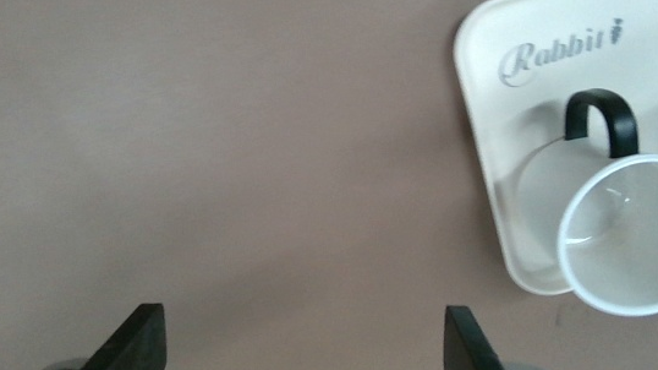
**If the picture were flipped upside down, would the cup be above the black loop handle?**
yes

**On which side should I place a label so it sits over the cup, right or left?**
right

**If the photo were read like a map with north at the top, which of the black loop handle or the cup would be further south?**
the cup

